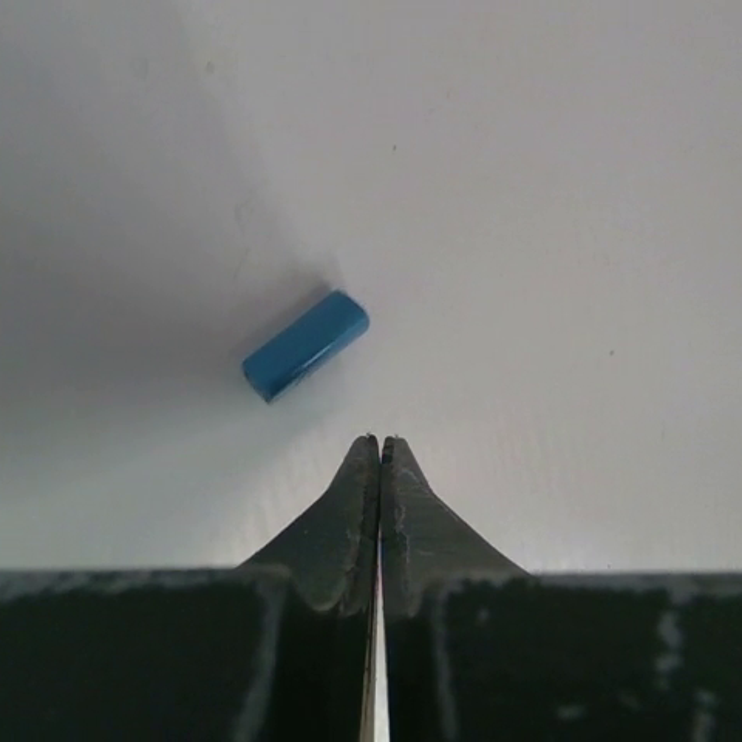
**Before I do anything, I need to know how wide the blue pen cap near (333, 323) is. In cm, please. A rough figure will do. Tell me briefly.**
Measured across, the blue pen cap near (333, 323) comes to 1 cm.

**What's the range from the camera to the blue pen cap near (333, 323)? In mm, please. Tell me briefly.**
In this image, the depth of the blue pen cap near (333, 323) is roughly 156 mm.

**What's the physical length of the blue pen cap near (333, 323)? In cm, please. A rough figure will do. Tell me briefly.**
From one end to the other, the blue pen cap near (333, 323) is roughly 3 cm.

